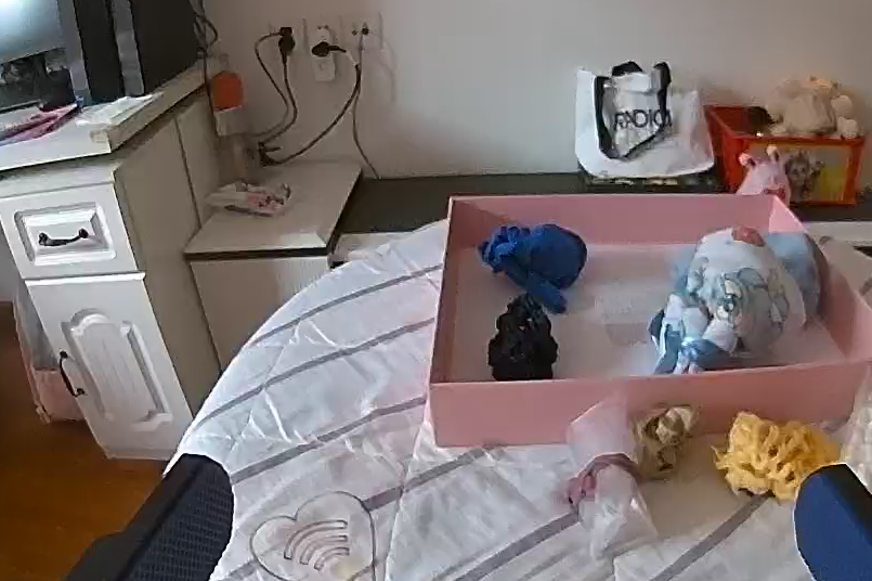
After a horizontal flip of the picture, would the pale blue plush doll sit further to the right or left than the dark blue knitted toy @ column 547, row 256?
left
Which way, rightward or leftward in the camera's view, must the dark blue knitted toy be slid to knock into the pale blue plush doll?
rightward
